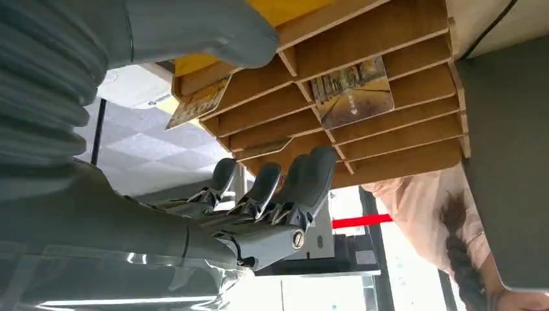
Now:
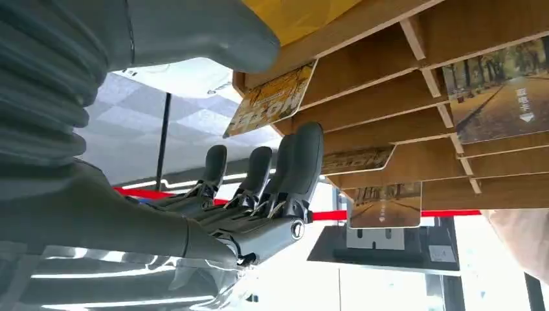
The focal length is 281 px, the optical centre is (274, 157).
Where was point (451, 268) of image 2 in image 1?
[373, 268]
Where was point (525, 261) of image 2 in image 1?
[421, 251]
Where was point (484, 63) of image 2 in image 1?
[332, 80]
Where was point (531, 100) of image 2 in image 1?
[355, 101]
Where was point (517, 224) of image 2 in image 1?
[415, 219]
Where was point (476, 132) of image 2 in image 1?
[331, 122]
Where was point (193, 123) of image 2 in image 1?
[127, 147]
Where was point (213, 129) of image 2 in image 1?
[150, 154]
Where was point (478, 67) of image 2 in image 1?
[328, 82]
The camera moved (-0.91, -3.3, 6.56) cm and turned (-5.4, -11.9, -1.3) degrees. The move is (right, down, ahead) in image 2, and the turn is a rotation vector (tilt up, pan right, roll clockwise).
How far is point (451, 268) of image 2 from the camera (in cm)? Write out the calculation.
Match in image 1: (373, 268)
Lens distortion: small
With the camera's turn undone = (373, 268) rotated by (5.4, 11.9, 1.3) degrees = (437, 251)
Shift in y = 251 - 268 = -17 px
Pixels from centre = 251 - 157 = 94 px
Depth = (focal length * move down - pixels from centre * move ahead) / shift = (281 * (-3.3) - 94 * 6.56) / (-17) = (-927.3 - 616.64) / (-17) = -1543.94 / (-17) = 90.8 cm
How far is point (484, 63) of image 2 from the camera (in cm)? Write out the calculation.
Match in image 1: (332, 80)
Lens distortion: small
With the camera's turn undone = (332, 80) rotated by (5.4, 11.9, 1.3) degrees = (402, 46)
Shift in x = 402 - 484 = -82 px
Pixels from centre = 402 - 274 = 128 px
Depth = (focal length * move right - pixels from centre * move ahead) / shift = (281 * (-0.91) - 128 * 6.56) / (-82) = (-255.71 - 839.68) / (-82) = -1095.39 / (-82) = 13.4 cm
